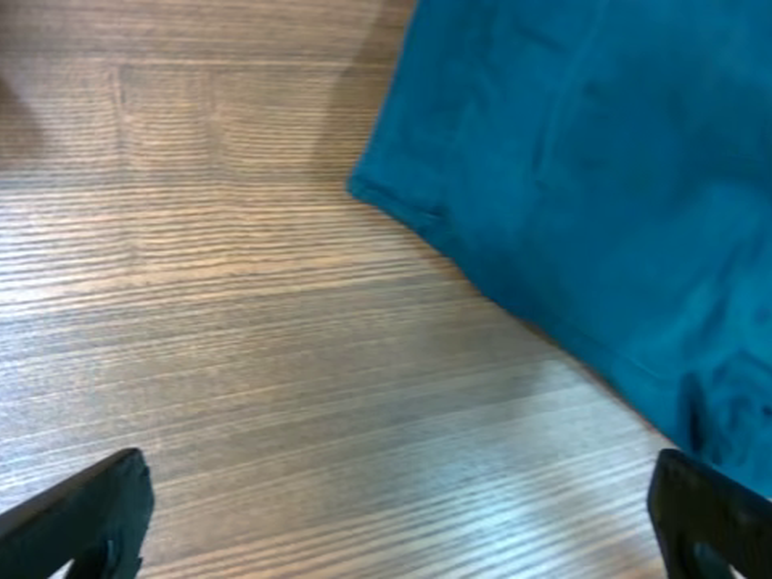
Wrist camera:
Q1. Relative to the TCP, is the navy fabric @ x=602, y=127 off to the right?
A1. Yes.

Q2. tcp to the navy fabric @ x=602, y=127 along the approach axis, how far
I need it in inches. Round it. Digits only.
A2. 10

